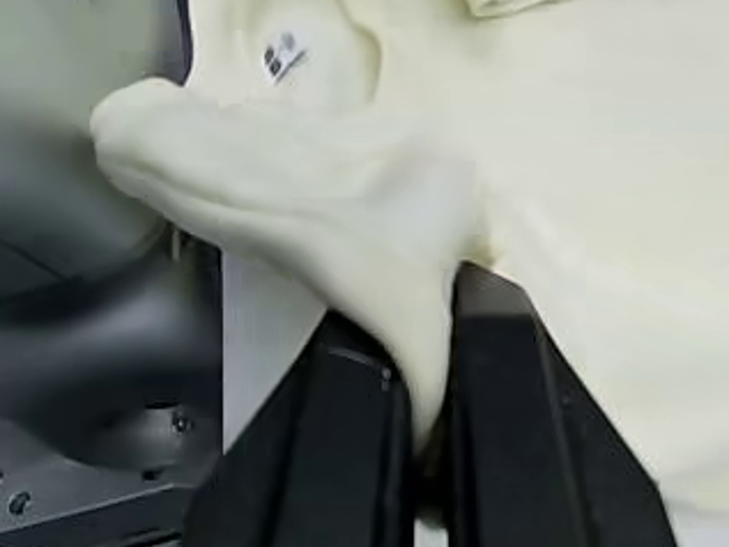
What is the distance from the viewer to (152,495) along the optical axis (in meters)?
0.344

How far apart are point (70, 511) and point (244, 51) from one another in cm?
25.0

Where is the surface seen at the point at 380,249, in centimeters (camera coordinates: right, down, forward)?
(0.2, -0.3, 7.7)

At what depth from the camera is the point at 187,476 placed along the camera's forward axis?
0.335m

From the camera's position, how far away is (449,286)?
79 mm

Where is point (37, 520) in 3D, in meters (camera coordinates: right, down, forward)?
(-0.150, 0.114, 0.350)

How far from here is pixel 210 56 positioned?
0.628 ft

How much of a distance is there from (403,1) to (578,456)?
0.628 ft

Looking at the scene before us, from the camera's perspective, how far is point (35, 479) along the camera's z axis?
1.184 feet

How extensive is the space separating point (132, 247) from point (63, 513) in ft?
0.708

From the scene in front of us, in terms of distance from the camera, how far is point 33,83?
0.458 feet

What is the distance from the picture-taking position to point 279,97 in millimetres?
193

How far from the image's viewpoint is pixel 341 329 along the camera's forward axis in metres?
0.074

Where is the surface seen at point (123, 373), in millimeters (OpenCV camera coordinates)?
(-82, 34, 254)

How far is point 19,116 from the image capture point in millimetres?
135
